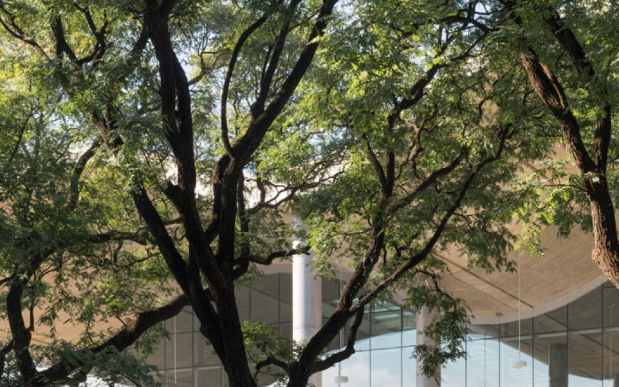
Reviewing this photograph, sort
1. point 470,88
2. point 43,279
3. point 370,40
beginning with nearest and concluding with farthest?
1. point 370,40
2. point 470,88
3. point 43,279

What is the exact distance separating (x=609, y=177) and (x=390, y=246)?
11.5 feet

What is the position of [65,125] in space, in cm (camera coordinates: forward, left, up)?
(1567, 313, 88)

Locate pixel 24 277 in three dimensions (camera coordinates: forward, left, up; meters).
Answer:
(14.81, 3.44, -1.01)

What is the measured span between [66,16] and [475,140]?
5087 millimetres

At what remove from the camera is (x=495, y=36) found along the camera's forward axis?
35.0 ft

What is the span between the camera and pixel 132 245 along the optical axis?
764 inches

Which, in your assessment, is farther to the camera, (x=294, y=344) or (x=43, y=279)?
(x=43, y=279)

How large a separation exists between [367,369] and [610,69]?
76.4 feet

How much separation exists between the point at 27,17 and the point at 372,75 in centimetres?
565

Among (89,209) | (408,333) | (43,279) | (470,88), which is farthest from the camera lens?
(408,333)

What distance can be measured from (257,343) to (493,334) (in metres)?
15.4

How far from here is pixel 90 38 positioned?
16.3m

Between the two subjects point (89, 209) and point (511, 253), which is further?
point (511, 253)

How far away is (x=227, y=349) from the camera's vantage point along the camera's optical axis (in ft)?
46.1

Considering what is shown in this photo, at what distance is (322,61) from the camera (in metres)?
11.9

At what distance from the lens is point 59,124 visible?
52.5ft

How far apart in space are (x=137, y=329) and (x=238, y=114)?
10.9 feet

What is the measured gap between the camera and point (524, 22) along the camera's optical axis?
10.8m

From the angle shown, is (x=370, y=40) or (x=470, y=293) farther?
(x=470, y=293)

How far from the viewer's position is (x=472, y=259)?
17199 mm

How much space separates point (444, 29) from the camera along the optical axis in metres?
13.1

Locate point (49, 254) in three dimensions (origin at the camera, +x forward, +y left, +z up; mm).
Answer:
(15053, 3199, -750)
